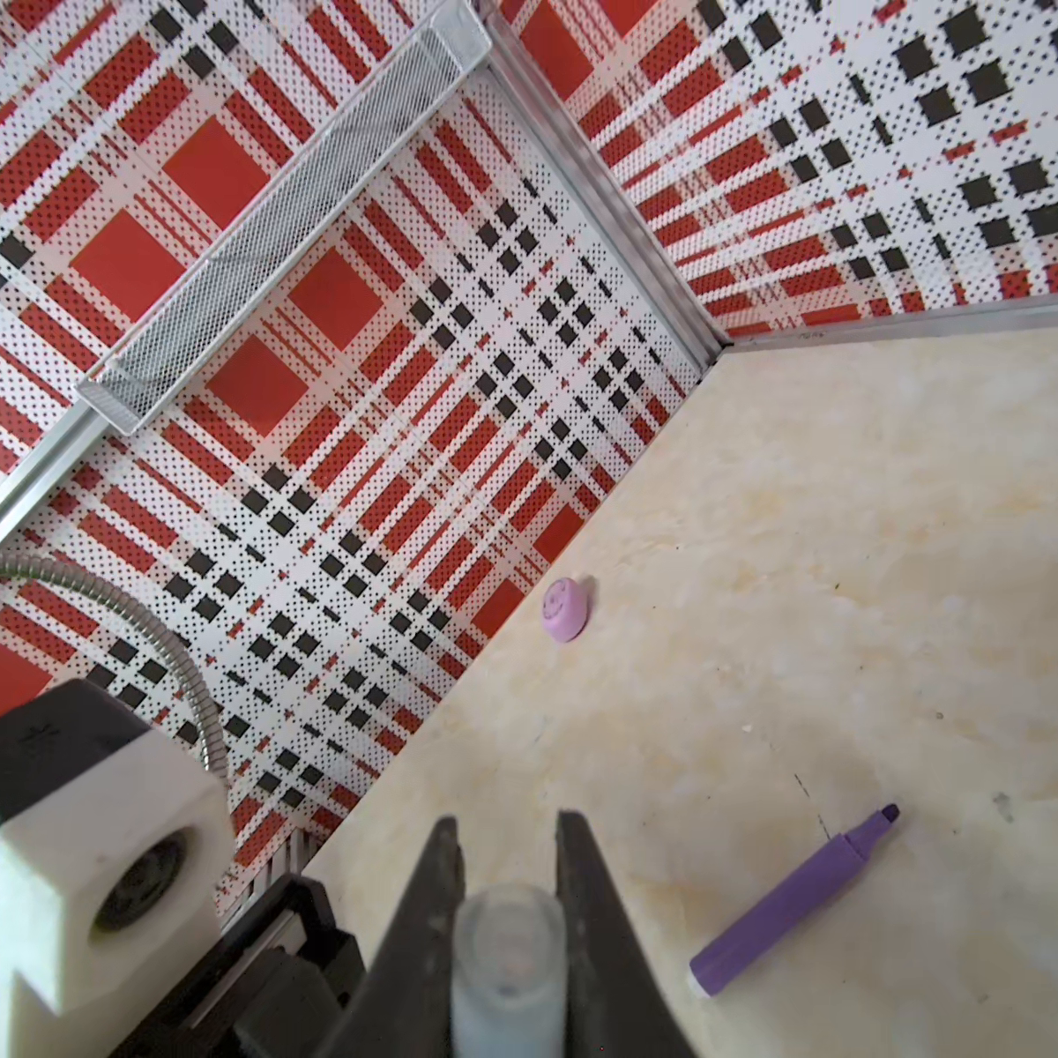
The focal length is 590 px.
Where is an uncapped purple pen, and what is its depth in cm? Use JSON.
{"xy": [793, 901], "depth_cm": 27.1}
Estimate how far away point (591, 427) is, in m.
0.725
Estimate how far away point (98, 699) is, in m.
0.124
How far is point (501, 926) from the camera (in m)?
0.066
